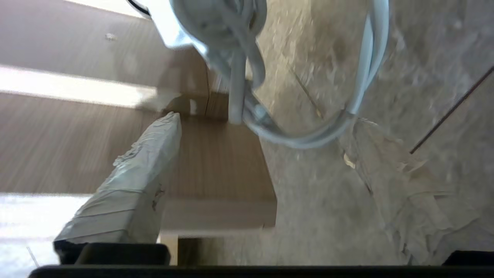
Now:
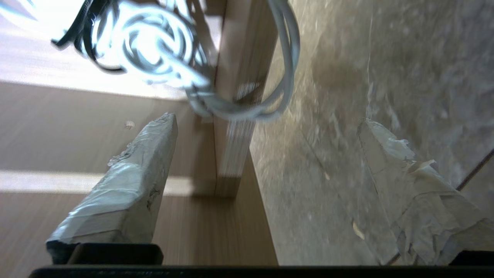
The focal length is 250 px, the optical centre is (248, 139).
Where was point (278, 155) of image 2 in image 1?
[266, 102]
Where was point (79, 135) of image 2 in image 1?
[51, 39]
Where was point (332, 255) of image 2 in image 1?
[318, 189]
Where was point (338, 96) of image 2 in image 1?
[338, 28]
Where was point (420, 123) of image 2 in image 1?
[429, 39]
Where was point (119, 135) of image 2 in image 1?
[98, 45]
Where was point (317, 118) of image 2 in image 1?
[312, 56]
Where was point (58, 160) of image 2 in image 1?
[26, 58]
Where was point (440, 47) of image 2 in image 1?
out of view
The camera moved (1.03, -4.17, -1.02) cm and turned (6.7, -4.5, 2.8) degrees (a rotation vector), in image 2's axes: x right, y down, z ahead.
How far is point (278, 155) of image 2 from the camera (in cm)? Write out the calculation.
In image 1: (266, 102)
Lens distortion: small
Corrected for the turn = (266, 102) rotated by (-6.7, 4.5, -2.8) degrees = (284, 130)
Shift in y = 130 - 155 = -25 px
Pixels from centre = 130 - 139 = -9 px
Depth = (focal length · move down - pixels from centre · move ahead) / shift = (250 · (-4.17) - (-9) · (-1.02)) / (-25) = (-1042.5 - 9.18) / (-25) = -1051.68 / (-25) = 42.1 cm
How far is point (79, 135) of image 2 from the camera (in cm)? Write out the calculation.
In image 1: (51, 39)
Lens distortion: small
Corrected for the turn = (51, 39) rotated by (-6.7, 4.5, -2.8) degrees = (84, 84)
Shift in y = 84 - 135 = -51 px
Pixels from centre = 84 - 139 = -55 px
Depth = (focal length · move down - pixels from centre · move ahead) / shift = (250 · (-4.17) - (-55) · (-1.02)) / (-51) = (-1042.5 - 56.1) / (-51) = -1098.6 / (-51) = 21.5 cm
